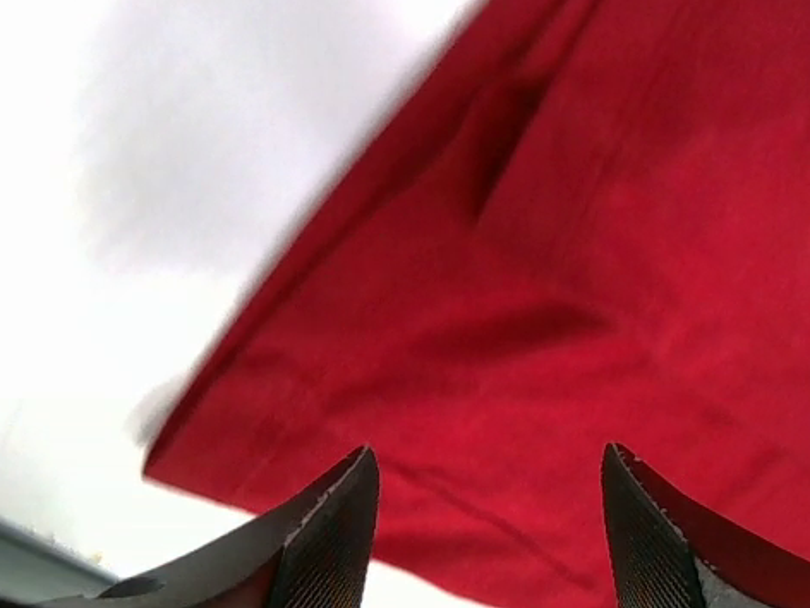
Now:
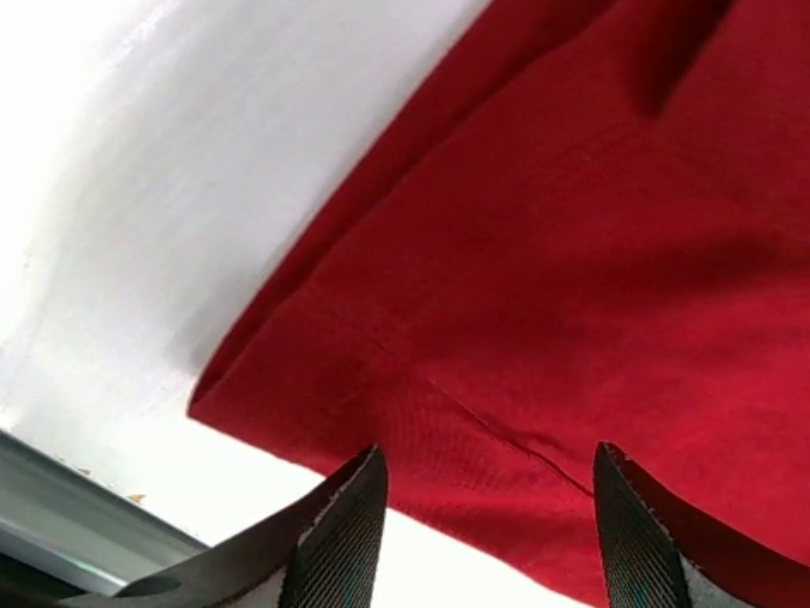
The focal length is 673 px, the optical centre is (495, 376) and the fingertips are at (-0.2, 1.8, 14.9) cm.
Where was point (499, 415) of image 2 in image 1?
[394, 455]
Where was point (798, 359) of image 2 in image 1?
[615, 391]
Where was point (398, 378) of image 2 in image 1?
[311, 432]
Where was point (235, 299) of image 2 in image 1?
[173, 391]
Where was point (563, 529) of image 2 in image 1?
[462, 544]
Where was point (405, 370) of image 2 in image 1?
[316, 425]
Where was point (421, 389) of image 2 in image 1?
[330, 439]
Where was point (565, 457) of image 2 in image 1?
[452, 485]
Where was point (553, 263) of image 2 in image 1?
[420, 335]
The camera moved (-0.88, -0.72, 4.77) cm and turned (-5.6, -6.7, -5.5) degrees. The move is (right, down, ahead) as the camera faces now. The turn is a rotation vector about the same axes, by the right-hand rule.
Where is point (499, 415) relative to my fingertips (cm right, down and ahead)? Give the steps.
In image 1: (394, 455)
Lens distortion: small
With the camera's turn undone = (394, 455) rotated by (5.6, 6.7, 5.5) degrees = (470, 382)
Shift in y = 382 − 415 = -33 px
Pixels from centre = 382 − 376 = 6 px
Depth = (focal length × move down − pixels from centre × move ahead) / shift = (673 × (-0.72) − 6 × 4.77) / (-33) = (-484.56 − 28.62) / (-33) = -513.18 / (-33) = 15.6 cm
Right of the camera = (x − centre x) × depth / focal length = (499 − 495) × 15.6 / 673 = 0.1 cm
Down from the camera = (y − centre y) × depth / focal length = (415 − 376) × 15.6 / 673 = 0.9 cm
From the fingertips = (right, down, depth) − fingertips = (0.1, 0.9, 15.6) − (-0.2, 1.8, 14.9) = (0.3, -0.9, 0.7) cm
Is that point where the fingertips would close? maybe
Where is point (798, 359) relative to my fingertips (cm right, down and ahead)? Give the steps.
In image 1: (615, 391)
Lens distortion: small
With the camera's turn undone = (615, 391) rotated by (5.6, 6.7, 5.5) degrees = (700, 340)
Shift in x = 700 − 798 = -98 px
Pixels from centre = 700 − 495 = 205 px
Depth = (focal length × move right − pixels from centre × move ahead) / shift = (673 × (-0.88) − 205 × 4.77) / (-98) = (-592.24 − 977.85) / (-98) = -1570.09 / (-98) = 16.0 cm
Right of the camera = (x − centre x) × depth / focal length = (798 − 495) × 16.0 / 673 = 7.2 cm
Down from the camera = (y − centre y) × depth / focal length = (359 − 376) × 16.0 / 673 = -0.4 cm
From the fingertips = (right, down, depth) − fingertips = (7.2, -0.4, 16.0) − (-0.2, 1.8, 14.9) = (7.4, -2.2, 1.1) cm
Is that point where the fingertips would close? no
